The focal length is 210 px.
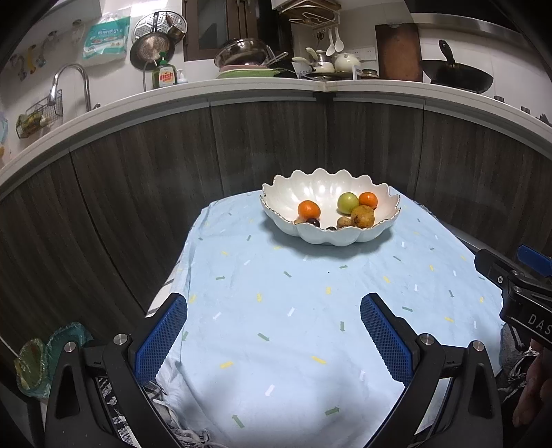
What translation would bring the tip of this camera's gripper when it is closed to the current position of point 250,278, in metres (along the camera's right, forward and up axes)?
(-0.033, 0.180, -0.032)

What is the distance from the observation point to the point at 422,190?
0.505 meters

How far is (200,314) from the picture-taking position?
25.5cm

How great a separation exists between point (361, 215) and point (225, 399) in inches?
14.12

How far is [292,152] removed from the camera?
689 mm

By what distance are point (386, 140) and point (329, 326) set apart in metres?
0.582

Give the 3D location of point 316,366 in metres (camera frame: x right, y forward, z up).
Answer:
(0.046, 0.188, -0.138)

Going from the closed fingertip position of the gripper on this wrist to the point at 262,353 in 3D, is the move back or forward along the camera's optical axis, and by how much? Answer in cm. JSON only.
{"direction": "forward", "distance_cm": 7.7}

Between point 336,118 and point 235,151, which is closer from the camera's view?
point 235,151

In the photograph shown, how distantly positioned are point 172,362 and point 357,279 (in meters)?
0.272

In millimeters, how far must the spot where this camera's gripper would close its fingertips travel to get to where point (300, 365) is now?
123

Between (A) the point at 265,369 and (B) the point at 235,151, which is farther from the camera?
(B) the point at 235,151

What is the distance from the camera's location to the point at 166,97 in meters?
0.385

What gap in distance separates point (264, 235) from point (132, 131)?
415 mm

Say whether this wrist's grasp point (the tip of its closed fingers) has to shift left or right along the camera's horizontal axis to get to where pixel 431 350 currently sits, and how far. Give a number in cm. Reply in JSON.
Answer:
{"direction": "right", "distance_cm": 6.1}

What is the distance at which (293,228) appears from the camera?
1.099 feet

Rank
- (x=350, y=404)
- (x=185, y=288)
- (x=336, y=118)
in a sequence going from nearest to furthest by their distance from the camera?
(x=350, y=404) → (x=185, y=288) → (x=336, y=118)

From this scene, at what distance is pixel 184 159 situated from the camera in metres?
0.503

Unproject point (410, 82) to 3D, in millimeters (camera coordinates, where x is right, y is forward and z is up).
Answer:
(368, 368, 407)

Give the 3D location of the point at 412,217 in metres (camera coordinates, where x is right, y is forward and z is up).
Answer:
(0.325, 0.417, 0.038)

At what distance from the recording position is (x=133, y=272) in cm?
53.8

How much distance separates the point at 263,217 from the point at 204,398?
1.210ft

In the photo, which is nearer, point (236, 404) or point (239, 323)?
point (236, 404)

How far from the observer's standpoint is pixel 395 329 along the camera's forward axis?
72 millimetres

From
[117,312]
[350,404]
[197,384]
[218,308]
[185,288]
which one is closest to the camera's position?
[350,404]

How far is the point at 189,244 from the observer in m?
0.384

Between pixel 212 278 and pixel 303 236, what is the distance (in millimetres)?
155
